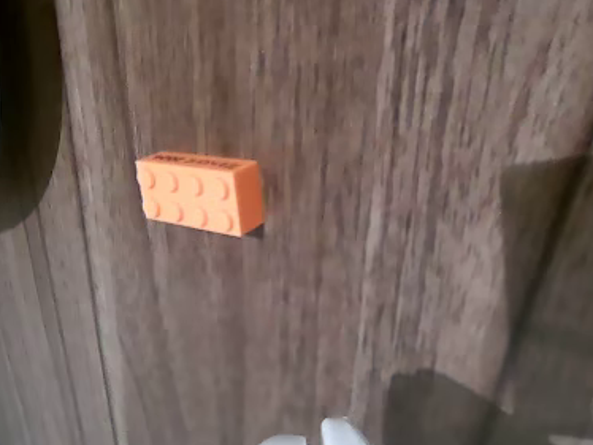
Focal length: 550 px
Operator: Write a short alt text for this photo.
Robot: Orange toy brick on a wood-grain surface
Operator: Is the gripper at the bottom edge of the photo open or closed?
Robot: Slightly open
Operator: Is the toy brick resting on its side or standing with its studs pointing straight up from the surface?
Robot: On its side
Operator: Find which of pixel <76, 274> and the lego block at <200, 192> lies farther from the camera.
Robot: pixel <76, 274>
Operator: distance camera pixel <243, 262>
Measure in inches. Roughly is fine.
Robot: 6
